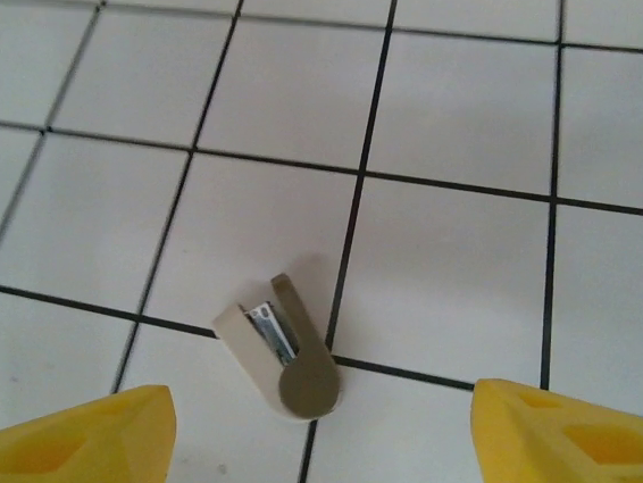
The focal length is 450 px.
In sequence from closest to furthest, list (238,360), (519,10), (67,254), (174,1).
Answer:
(238,360) < (67,254) < (519,10) < (174,1)

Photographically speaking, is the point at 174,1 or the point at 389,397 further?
the point at 174,1

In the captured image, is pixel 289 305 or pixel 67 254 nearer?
pixel 289 305

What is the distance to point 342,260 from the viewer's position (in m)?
0.23

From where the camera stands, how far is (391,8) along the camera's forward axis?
0.926 ft

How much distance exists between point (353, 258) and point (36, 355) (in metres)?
0.17

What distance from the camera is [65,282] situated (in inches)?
9.50

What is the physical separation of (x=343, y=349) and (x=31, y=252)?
18.4 cm

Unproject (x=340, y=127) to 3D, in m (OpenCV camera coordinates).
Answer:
(0.011, -0.065, 0.257)

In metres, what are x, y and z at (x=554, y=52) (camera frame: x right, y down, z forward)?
(0.135, -0.109, 0.261)

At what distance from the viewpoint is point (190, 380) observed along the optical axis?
0.22 metres

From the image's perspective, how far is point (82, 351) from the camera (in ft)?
0.75

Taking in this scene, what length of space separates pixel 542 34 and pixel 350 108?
123 millimetres

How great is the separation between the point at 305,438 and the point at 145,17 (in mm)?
281

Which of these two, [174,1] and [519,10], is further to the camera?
[174,1]

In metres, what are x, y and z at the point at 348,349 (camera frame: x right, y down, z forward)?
(0.013, 0.052, 0.218)

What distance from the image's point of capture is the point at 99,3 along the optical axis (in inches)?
12.03

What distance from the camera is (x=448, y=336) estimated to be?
0.22 meters

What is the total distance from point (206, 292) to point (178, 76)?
142 millimetres

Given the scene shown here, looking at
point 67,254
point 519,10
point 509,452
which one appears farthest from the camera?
point 519,10

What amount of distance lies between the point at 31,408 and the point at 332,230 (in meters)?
0.18

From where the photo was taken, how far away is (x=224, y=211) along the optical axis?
0.809ft

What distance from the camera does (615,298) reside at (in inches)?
8.46
